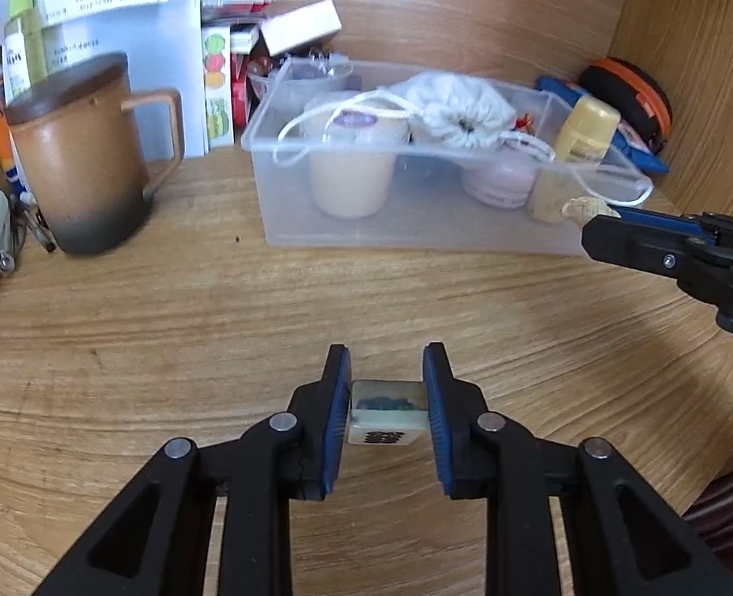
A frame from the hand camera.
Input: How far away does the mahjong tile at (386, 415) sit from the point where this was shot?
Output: 11.2 cm
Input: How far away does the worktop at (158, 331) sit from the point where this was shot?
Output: 16.6 cm
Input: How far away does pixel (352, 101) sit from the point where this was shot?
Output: 19.6 cm
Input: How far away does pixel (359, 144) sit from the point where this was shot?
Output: 15.5 cm
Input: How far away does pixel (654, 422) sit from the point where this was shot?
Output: 15.2 cm
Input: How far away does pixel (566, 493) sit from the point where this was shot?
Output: 6.4 cm
